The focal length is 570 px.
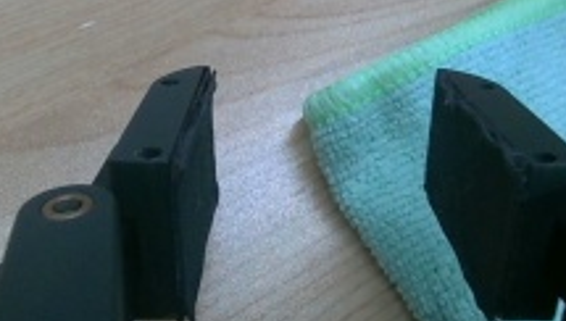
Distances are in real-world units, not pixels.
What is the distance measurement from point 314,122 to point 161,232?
52 millimetres

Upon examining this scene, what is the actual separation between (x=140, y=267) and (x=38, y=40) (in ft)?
0.251

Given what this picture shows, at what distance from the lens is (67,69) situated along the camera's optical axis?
13.0cm

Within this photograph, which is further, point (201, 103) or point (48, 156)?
point (48, 156)

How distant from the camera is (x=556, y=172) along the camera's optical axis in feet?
0.236

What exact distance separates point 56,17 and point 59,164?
3.8 cm

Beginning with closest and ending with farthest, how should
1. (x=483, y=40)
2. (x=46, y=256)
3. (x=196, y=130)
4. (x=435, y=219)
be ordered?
(x=46, y=256)
(x=196, y=130)
(x=435, y=219)
(x=483, y=40)

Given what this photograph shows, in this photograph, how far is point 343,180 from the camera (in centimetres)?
11.6

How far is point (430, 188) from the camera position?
103 millimetres

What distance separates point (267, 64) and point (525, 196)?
0.080 metres

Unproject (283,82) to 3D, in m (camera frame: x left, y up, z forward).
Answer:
(0.000, 0.019, 0.138)

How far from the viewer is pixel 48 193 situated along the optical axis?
7.5 cm

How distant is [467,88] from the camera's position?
0.093m

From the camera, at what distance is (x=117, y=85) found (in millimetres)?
130

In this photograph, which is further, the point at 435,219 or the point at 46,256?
the point at 435,219

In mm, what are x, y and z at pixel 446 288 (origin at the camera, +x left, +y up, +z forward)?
(-30, -23, 107)

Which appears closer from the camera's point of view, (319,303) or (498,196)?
(498,196)

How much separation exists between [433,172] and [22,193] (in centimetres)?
8.2

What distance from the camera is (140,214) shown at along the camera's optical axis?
0.077 metres

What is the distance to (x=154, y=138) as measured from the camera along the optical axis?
8.0cm

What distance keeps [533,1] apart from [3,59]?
128mm

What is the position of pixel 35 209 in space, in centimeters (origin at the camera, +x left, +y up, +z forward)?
(3.1, -0.6, 7.2)

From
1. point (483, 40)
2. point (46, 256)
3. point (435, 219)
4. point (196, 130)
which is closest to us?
point (46, 256)
